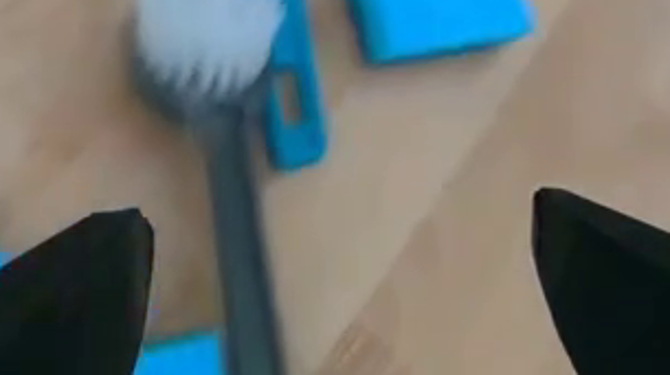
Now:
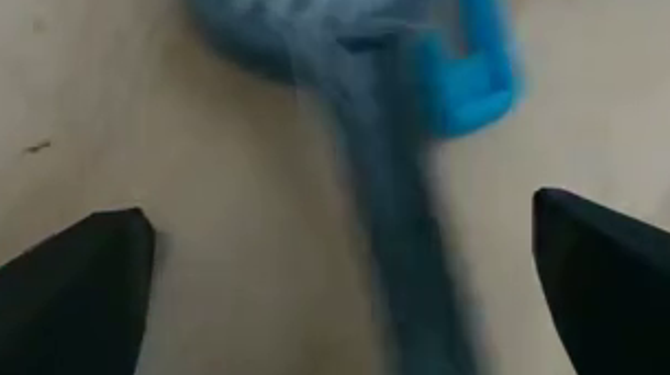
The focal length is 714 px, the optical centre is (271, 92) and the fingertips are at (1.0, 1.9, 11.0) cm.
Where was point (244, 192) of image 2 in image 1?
[151, 187]
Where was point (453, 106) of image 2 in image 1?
[283, 151]
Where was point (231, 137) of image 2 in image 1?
[148, 155]
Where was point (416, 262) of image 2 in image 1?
[243, 250]
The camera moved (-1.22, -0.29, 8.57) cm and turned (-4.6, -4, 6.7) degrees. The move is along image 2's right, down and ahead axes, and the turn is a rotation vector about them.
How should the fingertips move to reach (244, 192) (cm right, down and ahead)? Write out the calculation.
Match in image 1: (151, 187)
Lens distortion: small
Without the rotation = (151, 187) rotated by (4.6, 4, -6.7) degrees = (211, 139)
Disparity in y = 139 - 192 = -53 px
Pixels from centre = 139 - 92 = 47 px
Depth = (focal length * move down - pixels from centre * move ahead) / disparity = (714 * (-0.29) - 47 * 8.57) / (-53) = (-207.06 - 402.79) / (-53) = -609.85 / (-53) = 11.5 cm
Right of the camera = (x - centre x) * depth / focal length = (244 - 271) * 11.5 / 714 = -0.4 cm
Down from the camera = (y - centre y) * depth / focal length = (192 - 92) * 11.5 / 714 = 1.6 cm
From the fingertips = (right, down, depth) - fingertips = (-0.4, 1.6, 11.5) - (1.0, 1.9, 11.0) = (-1.4, -0.3, 0.5) cm
Between the fingers? maybe
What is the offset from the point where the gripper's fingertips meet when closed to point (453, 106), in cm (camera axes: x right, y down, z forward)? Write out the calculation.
Match in image 1: (283, 151)
Lens distortion: small
Without the rotation = (283, 151) rotated by (4.6, 4, -6.7) degrees = (336, 89)
Disparity in x = 336 - 453 = -117 px
Pixels from centre = 336 - 271 = 65 px
Depth = (focal length * move right - pixels from centre * move ahead) / disparity = (714 * (-1.22) - 65 * 8.57) / (-117) = (-871.08 - 557.05) / (-117) = -1428.13 / (-117) = 12.2 cm
Right of the camera = (x - centre x) * depth / focal length = (453 - 271) * 12.2 / 714 = 3.1 cm
Down from the camera = (y - centre y) * depth / focal length = (106 - 92) * 12.2 / 714 = 0.2 cm
From the fingertips = (right, down, depth) - fingertips = (3.1, 0.2, 12.2) - (1.0, 1.9, 11.0) = (2.1, -1.7, 1.2) cm
Between the fingers? no
